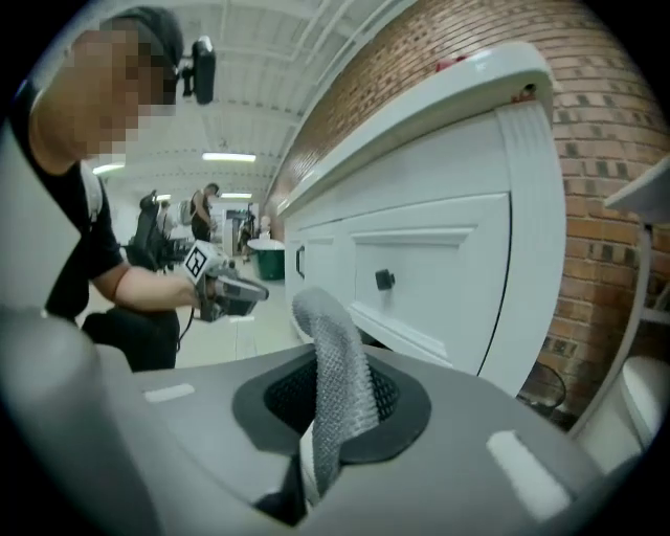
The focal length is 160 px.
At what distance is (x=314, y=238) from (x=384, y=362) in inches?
17.85

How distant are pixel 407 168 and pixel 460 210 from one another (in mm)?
97

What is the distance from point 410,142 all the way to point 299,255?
536 millimetres

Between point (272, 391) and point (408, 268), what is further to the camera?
point (408, 268)

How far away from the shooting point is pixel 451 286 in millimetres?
152

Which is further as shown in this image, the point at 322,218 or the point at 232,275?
the point at 322,218

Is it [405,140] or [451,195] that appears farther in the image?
[405,140]

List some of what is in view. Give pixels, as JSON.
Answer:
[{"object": "cloth", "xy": [336, 382]}]

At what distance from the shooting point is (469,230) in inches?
5.04

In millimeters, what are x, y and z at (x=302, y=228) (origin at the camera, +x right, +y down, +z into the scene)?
(-141, -149, 614)

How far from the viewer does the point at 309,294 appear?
0.11m

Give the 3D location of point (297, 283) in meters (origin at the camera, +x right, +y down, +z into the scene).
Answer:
(-0.179, 0.079, 0.702)

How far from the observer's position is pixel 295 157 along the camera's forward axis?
230.8cm

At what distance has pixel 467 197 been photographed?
126 millimetres

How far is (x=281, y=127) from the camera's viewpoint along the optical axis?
2.40 meters

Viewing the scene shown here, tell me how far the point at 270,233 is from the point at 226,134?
2618 millimetres

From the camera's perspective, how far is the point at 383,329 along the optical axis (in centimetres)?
24.7

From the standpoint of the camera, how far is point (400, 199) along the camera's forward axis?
0.668ft
